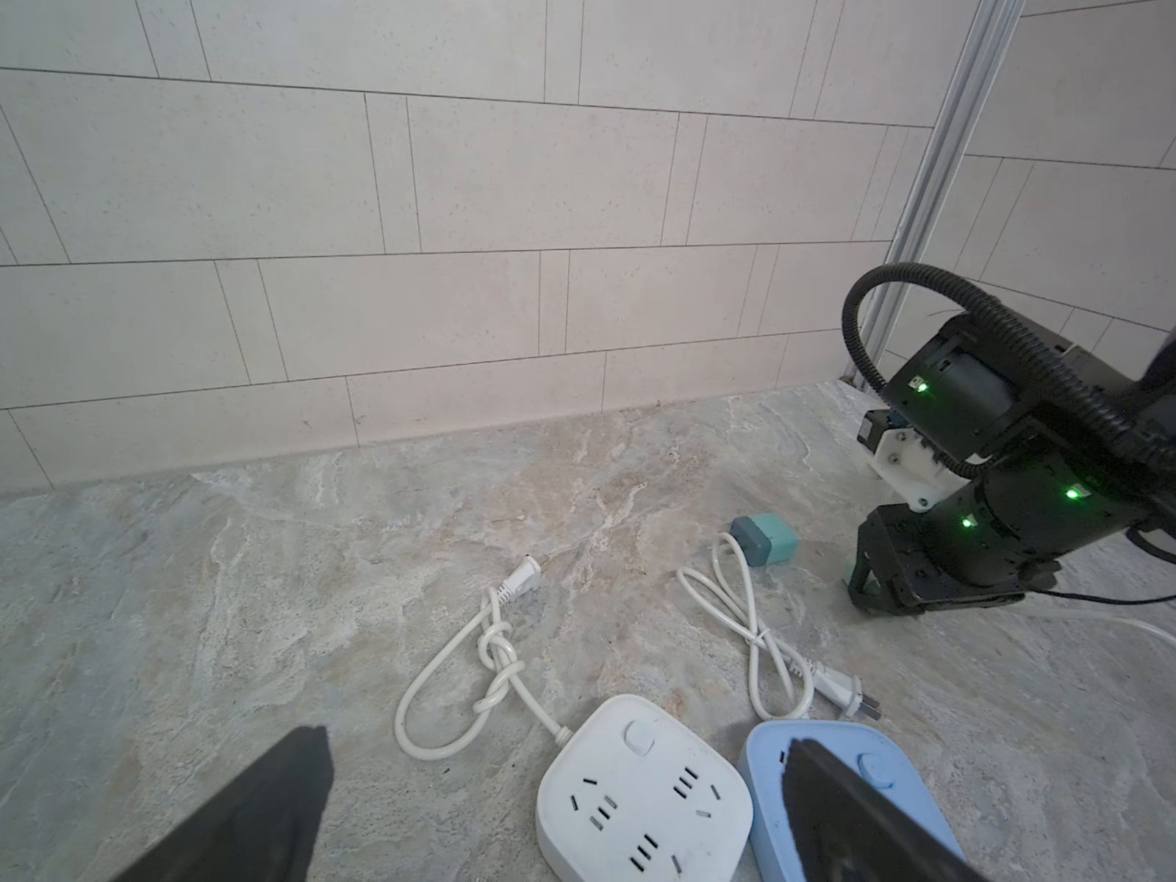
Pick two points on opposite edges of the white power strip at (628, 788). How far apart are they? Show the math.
Actual size ≈ 11.3 cm
Opposite edges: (539, 788), (747, 788)
Apparent size = 747 - 539 = 208 px
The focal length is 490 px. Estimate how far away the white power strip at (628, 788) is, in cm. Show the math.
Distance from the camera = focal length * actual size / apparent size = 490 * 11.3 / 208 = 26.6 cm
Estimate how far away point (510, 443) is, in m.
0.60
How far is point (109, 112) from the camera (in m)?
0.41
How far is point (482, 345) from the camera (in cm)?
61.3
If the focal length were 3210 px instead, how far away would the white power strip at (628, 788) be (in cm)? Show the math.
Distance from the camera = focal length * actual size / apparent size = 3210 * 11.3 / 208 = 174.4 cm
